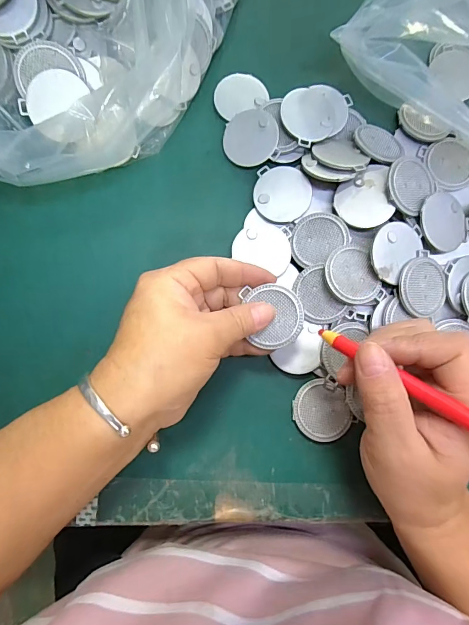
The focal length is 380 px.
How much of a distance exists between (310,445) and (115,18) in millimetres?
302

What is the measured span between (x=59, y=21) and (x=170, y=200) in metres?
0.13

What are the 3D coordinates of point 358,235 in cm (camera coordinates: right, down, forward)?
(8.6, -5.3, 26.2)

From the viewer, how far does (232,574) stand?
0.693 ft

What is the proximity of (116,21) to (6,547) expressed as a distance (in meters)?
0.31

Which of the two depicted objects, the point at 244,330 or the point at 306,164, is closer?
the point at 244,330

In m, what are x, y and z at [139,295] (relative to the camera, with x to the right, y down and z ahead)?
(-0.052, -0.009, 0.208)

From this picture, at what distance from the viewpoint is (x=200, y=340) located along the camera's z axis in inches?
7.71

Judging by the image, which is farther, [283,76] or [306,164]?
[283,76]

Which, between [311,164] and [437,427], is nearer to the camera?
[437,427]

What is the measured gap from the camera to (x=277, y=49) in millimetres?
299

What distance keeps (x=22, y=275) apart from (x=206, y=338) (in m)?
0.15

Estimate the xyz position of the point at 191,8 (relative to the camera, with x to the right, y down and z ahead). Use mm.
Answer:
(-29, -208, 260)

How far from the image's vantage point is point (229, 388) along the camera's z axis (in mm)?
261

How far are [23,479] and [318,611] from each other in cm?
16.0

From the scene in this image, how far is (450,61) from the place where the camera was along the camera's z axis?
299mm

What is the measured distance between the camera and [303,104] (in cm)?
27.6

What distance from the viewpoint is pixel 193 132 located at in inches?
11.17

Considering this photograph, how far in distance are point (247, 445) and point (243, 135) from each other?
220 millimetres

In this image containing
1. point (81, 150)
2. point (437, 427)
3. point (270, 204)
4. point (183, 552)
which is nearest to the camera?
point (437, 427)

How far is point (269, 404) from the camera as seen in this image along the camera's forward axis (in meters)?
0.26

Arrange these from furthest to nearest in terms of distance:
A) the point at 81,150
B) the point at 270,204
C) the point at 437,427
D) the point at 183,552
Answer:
the point at 270,204 → the point at 81,150 → the point at 183,552 → the point at 437,427

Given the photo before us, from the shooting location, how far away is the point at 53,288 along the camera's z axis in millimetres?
263
